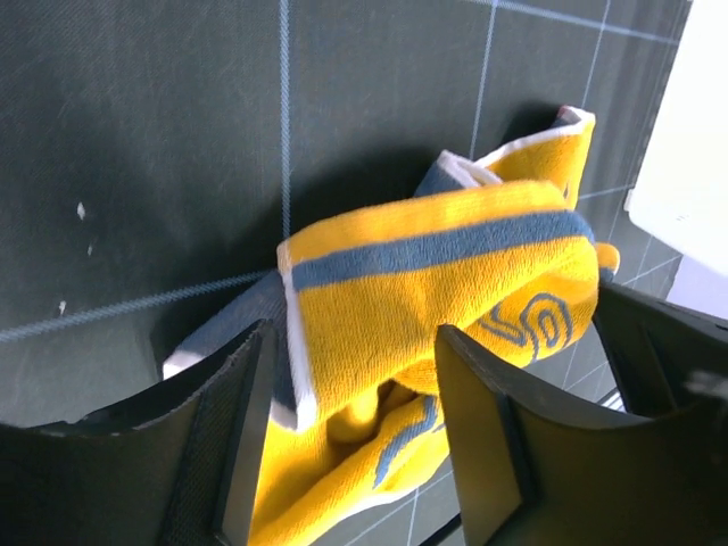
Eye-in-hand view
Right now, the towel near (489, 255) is 0.06 m from the gripper tips.
